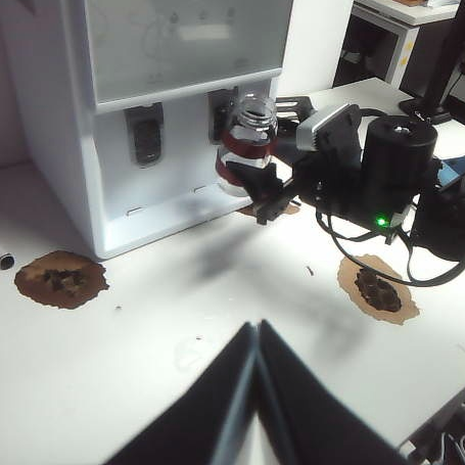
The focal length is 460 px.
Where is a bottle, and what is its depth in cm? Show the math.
Position in the image: (248, 137)
Edge pixels: (231, 195), (262, 95)
Apparent size = √((262 - 231)² + (195 - 95)²) = 105 px
Actual size ≈ 12.2 cm
Distance from the camera = focal length · actual size / apparent size = 460 · 12.2 / 105 = 53.4 cm
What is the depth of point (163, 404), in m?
0.455
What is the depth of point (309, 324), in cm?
53.8
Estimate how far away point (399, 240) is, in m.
0.661
